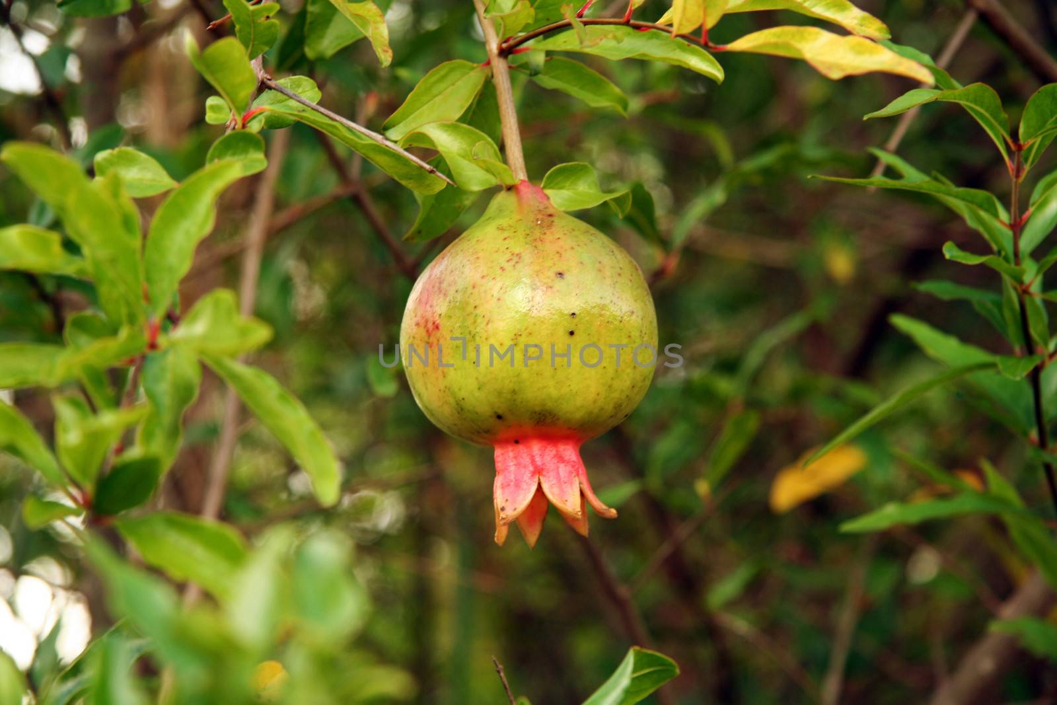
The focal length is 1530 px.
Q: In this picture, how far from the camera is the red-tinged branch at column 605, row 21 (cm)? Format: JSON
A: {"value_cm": 39.7}
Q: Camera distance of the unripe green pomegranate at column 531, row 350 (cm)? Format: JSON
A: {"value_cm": 37.8}
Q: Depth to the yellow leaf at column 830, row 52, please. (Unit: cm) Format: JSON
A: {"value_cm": 35.7}
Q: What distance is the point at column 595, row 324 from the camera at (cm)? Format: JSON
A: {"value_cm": 38.1}
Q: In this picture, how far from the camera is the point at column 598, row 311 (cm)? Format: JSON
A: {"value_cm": 38.1}
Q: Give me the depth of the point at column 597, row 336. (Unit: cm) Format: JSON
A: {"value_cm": 38.1}
